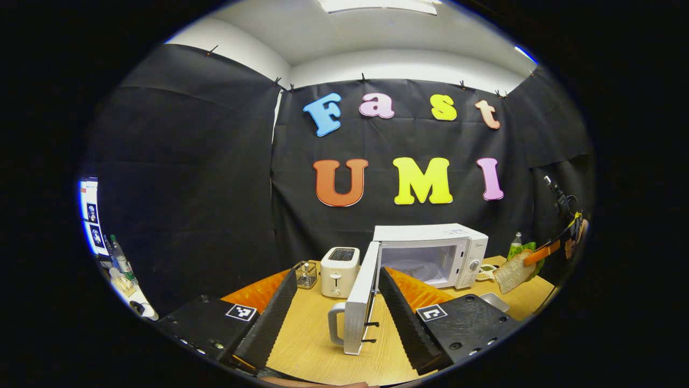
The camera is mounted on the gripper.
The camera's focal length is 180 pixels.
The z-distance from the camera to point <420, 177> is 85.3cm.
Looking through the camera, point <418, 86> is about 84.7cm away.
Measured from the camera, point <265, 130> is 87.7cm away.
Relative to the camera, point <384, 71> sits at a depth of 90.7cm.
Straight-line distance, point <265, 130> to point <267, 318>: 105.0cm.
